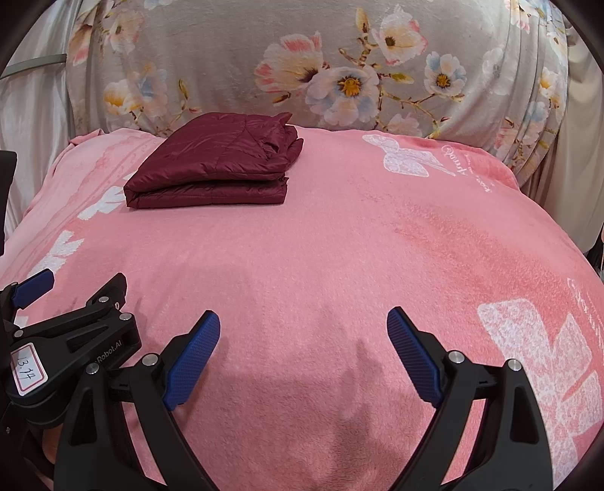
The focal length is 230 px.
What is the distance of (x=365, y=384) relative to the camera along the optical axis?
12.5 centimetres

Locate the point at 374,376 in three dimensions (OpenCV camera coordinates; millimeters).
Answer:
(48, 86, 129)

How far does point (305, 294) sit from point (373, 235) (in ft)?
0.38

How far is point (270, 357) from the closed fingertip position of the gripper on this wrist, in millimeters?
45

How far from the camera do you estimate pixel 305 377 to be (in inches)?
5.09

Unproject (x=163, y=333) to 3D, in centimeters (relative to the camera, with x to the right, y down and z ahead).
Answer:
(-10.4, 6.7, 14.2)

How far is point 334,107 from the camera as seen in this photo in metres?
0.58

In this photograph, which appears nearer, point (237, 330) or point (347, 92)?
point (237, 330)

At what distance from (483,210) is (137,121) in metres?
0.96

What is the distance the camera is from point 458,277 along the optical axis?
0.20 m

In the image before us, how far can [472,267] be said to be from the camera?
21.2cm

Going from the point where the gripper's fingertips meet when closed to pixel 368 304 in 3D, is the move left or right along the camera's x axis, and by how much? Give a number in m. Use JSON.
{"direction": "right", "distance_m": 0.052}

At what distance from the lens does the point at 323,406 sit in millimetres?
114

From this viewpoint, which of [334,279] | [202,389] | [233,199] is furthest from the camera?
[233,199]

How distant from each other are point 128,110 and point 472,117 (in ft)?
3.65

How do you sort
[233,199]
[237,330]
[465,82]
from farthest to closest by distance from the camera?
[465,82] > [233,199] > [237,330]

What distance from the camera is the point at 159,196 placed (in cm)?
27.7

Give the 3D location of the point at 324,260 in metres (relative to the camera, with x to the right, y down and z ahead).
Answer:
(0.021, 0.015, 0.217)

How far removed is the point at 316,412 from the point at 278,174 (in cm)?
25.9

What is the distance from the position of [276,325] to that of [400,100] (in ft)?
2.29

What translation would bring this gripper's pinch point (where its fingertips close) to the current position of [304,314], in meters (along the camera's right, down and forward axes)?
(0.001, 0.016, 0.039)

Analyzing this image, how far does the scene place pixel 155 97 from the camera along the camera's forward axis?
491 mm

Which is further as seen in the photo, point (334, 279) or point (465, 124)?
point (465, 124)

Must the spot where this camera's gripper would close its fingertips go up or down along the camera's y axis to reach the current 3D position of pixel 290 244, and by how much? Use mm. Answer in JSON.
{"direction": "up", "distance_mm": 37}

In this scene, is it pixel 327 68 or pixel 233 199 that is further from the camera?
pixel 327 68

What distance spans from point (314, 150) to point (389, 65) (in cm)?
37.1

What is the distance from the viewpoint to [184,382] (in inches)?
2.68
